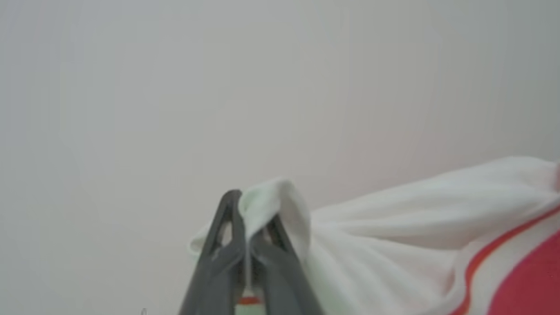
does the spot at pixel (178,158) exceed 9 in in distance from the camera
Yes
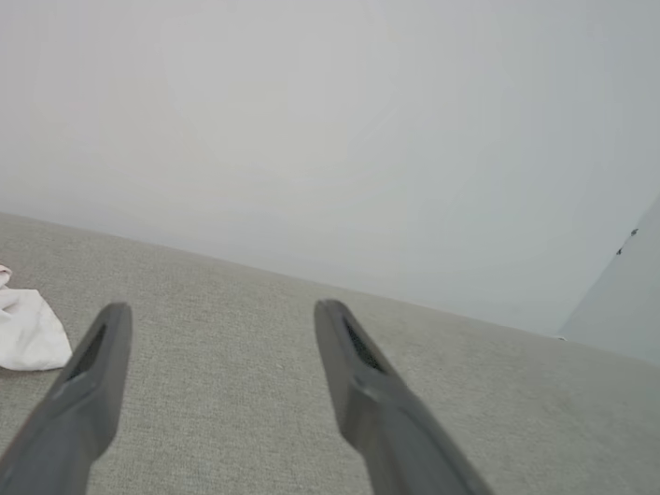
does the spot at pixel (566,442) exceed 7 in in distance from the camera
Yes
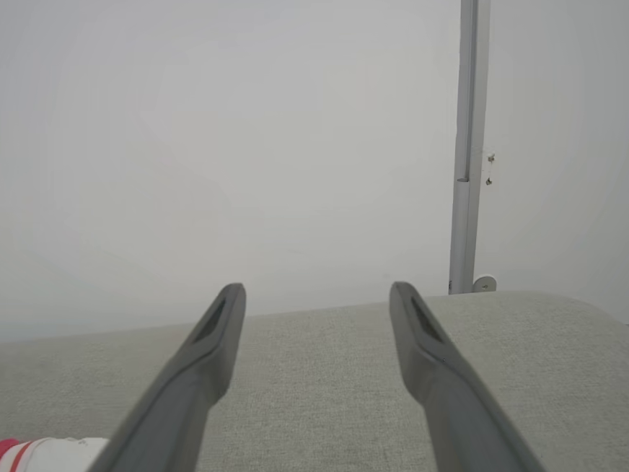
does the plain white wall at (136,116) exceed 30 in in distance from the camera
No
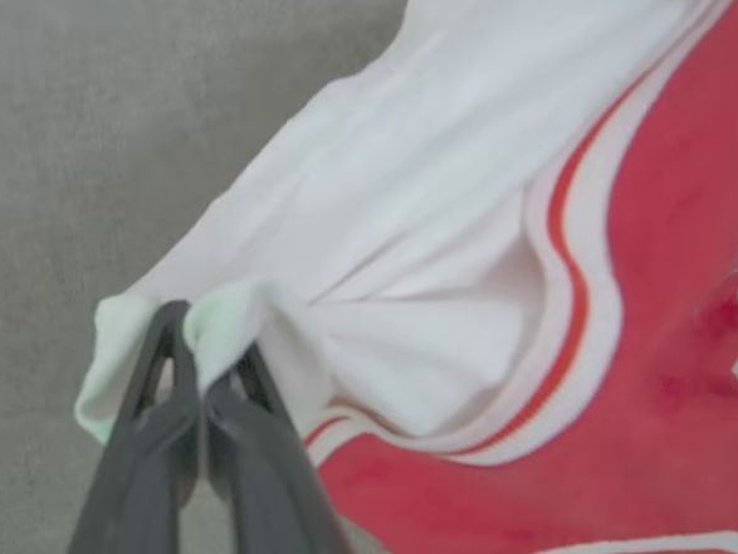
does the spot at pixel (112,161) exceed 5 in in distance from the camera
Yes
